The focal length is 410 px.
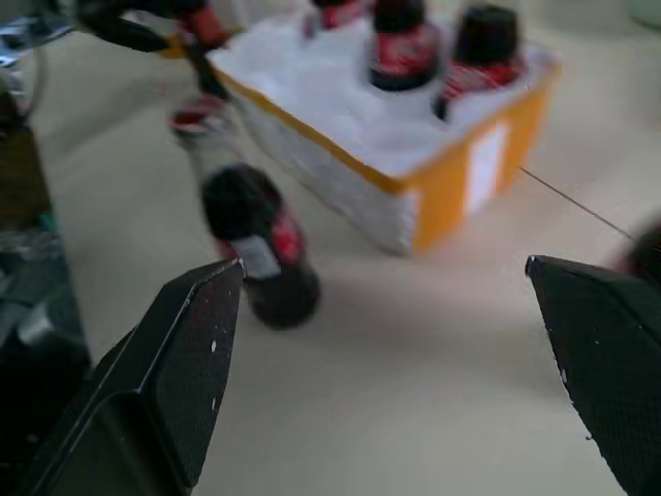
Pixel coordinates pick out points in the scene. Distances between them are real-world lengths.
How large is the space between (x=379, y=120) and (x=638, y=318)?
268mm

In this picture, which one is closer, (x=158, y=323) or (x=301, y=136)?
(x=158, y=323)

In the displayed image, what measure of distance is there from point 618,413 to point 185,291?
77 millimetres

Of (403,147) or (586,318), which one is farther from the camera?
(403,147)

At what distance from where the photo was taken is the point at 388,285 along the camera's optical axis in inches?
11.76

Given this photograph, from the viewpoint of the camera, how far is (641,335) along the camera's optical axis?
0.206 ft

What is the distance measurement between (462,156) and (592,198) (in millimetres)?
119

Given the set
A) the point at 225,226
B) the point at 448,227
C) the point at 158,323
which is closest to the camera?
the point at 158,323

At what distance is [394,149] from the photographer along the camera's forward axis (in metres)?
0.252

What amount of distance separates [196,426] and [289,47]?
0.369 meters

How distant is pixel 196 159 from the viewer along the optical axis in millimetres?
204

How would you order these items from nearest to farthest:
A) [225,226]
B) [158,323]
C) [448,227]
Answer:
[158,323] < [225,226] < [448,227]

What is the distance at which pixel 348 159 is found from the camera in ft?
0.862

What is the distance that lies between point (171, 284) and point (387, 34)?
292 millimetres

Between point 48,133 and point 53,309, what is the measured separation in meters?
0.233

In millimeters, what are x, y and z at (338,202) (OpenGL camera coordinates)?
(10, 36, -328)

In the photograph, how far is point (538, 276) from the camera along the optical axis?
9.6cm

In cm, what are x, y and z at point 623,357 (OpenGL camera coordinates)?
(4.9, -1.8, -6.7)

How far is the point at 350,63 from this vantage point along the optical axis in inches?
13.39

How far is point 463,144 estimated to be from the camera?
0.846 ft

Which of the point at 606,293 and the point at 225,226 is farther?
the point at 225,226

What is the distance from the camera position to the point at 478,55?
267mm

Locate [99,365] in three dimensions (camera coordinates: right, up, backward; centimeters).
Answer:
(-3.4, -1.8, -6.0)
